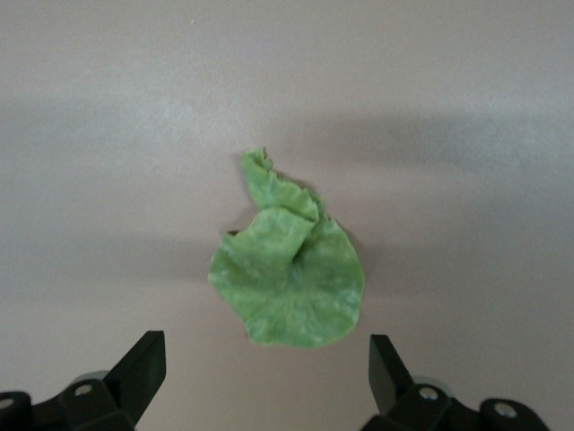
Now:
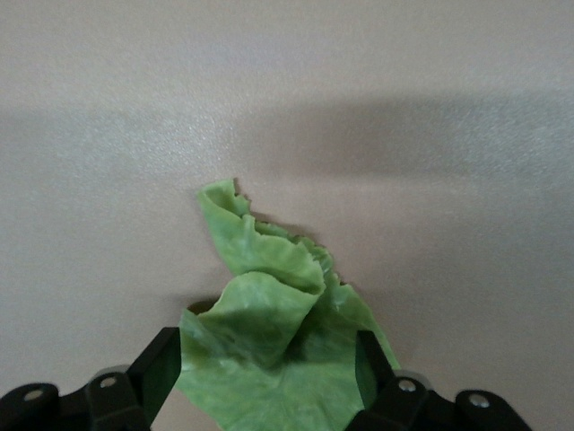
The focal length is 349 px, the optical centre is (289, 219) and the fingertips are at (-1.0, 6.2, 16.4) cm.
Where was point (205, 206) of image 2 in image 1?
[244, 165]
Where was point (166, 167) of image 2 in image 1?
[218, 138]
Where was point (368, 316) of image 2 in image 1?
[345, 241]
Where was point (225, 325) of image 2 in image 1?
[252, 244]
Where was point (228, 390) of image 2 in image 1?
[250, 289]
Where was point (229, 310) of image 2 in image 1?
[256, 232]
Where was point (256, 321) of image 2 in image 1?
[274, 239]
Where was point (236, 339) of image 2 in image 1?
[259, 253]
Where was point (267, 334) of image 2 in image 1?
[280, 249]
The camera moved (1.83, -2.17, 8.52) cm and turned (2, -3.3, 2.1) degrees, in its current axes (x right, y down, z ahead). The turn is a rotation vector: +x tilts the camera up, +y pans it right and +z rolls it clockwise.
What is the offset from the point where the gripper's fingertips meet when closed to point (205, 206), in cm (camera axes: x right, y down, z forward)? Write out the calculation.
Same point in image 1: (244, 165)
Lens distortion: small
Without the rotation = (244, 165) rotated by (-2, 3.3, -2.1) degrees = (263, 179)
Shift in x = 263 - 205 = 58 px
Pixels from centre = 263 - 289 = -26 px
Depth = (focal length * move right - pixels from centre * move ahead) / shift = (349 * 1.83 - (-26) * 8.52) / 58 = (638.67 - (-221.52)) / 58 = 860.19 / 58 = 14.8 cm
Right of the camera = (x - centre x) * depth / focal length = (205 - 289) * 14.8 / 349 = -3.6 cm
Down from the camera = (y - centre y) * depth / focal length = (206 - 219) * 14.8 / 349 = -0.6 cm
Offset = (right, down, depth) - fingertips = (-3.6, -0.6, 14.8) - (-1.0, 6.2, 16.4) = (-2.6, -6.8, -1.6) cm
Would the fingertips close on that exact spot? no
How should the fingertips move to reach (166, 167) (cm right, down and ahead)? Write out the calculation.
Same point in image 1: (218, 138)
Lens distortion: small
Without the rotation = (218, 138) rotated by (-2, 3.3, -2.1) degrees = (237, 154)
Shift in x = 237 - 166 = 71 px
Pixels from centre = 237 - 289 = -52 px
Depth = (focal length * move right - pixels from centre * move ahead) / shift = (349 * 1.83 - (-52) * 8.52) / 71 = (638.67 - (-443.04)) / 71 = 1081.71 / 71 = 15.2 cm
Right of the camera = (x - centre x) * depth / focal length = (166 - 289) * 15.2 / 349 = -5.4 cm
Down from the camera = (y - centre y) * depth / focal length = (167 - 219) * 15.2 / 349 = -2.3 cm
Offset = (right, down, depth) - fingertips = (-5.4, -2.3, 15.2) - (-1.0, 6.2, 16.4) = (-4.4, -8.5, -1.2) cm
Would the fingertips close on that exact spot? no
